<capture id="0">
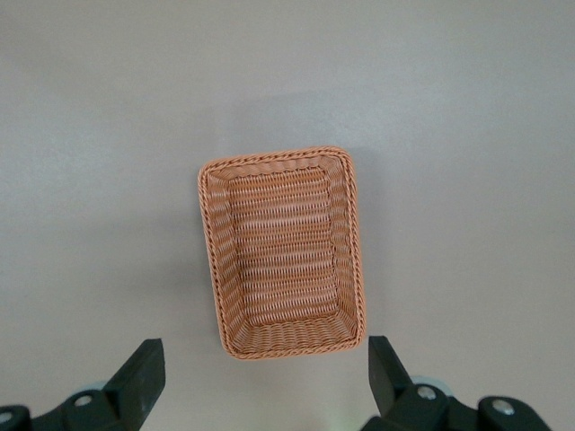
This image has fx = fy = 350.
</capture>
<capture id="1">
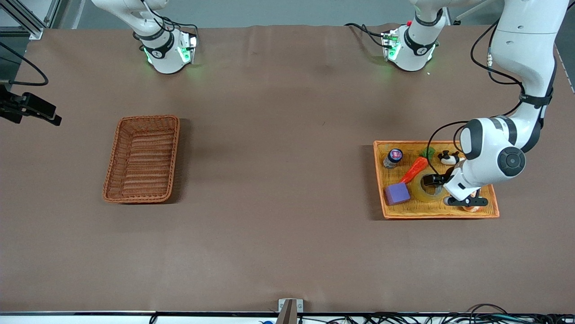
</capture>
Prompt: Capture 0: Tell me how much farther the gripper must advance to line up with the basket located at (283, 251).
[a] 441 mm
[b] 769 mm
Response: a

